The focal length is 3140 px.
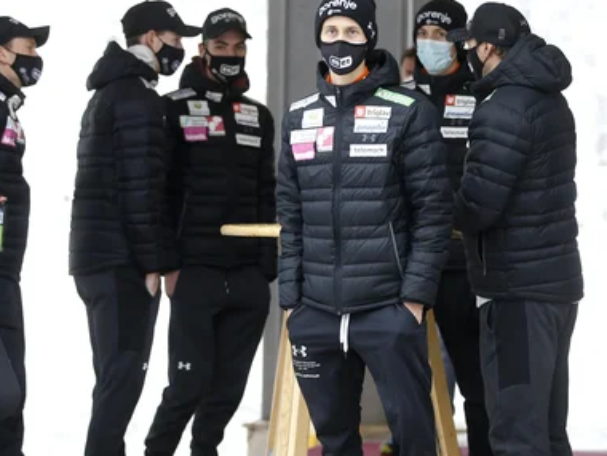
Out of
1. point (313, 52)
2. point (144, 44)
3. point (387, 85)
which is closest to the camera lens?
point (387, 85)

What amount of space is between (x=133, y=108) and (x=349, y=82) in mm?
1757

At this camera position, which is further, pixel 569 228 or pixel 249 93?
pixel 249 93

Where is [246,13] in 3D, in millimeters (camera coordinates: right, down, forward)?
(-290, -1095, 16084)

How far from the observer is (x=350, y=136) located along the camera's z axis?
8367 millimetres

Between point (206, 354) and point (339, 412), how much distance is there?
2.01m

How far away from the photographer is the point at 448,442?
30.2 ft

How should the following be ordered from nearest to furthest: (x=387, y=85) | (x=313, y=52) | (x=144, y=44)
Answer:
(x=387, y=85) < (x=144, y=44) < (x=313, y=52)

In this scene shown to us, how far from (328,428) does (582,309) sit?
772cm

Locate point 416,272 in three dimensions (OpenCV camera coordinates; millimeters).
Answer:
(297, 118, 8279)

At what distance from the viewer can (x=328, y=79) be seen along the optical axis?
8.56 m

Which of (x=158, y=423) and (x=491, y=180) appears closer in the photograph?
(x=491, y=180)

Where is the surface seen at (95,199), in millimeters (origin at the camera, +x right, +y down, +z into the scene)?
(-679, -94, 10241)

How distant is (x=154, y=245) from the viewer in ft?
33.3

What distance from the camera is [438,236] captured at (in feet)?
27.3

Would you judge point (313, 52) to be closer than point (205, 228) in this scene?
No

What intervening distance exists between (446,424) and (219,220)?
1.57 m

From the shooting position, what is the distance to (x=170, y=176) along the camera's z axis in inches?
418

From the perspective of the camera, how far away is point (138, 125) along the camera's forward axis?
398 inches

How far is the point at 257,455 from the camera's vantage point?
600 inches

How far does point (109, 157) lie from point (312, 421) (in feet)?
5.93

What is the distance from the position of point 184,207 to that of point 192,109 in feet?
1.07

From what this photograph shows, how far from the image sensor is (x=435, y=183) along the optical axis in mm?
8326
